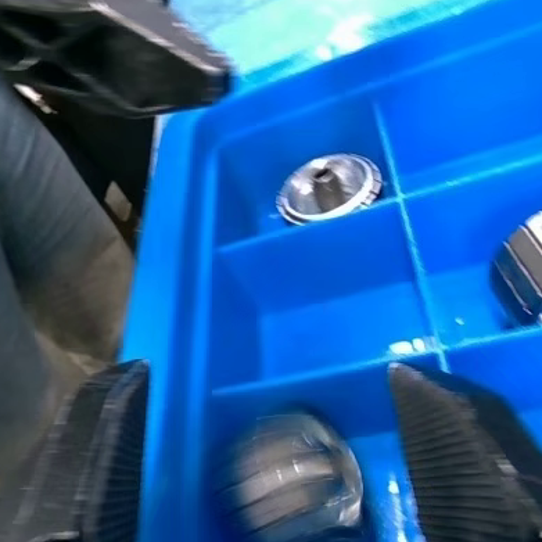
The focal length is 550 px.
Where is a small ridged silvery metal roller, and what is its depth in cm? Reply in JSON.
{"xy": [290, 481], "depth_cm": 12.1}
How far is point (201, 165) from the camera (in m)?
0.18
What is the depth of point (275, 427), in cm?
13.3
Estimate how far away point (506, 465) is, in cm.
6.8
